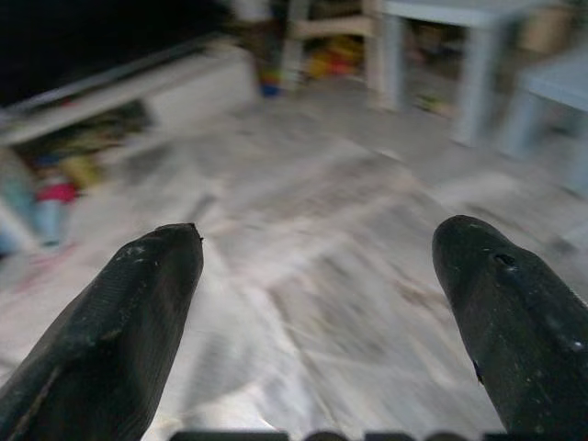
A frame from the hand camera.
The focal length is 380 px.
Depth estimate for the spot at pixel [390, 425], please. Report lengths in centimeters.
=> 76.4 cm
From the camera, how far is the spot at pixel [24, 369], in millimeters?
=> 55 mm
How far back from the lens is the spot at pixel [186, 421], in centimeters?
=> 84.0 cm
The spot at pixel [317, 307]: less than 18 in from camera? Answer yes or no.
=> no
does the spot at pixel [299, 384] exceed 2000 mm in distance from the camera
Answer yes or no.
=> no
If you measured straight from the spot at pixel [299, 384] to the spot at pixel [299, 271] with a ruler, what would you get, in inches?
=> 12.9 in
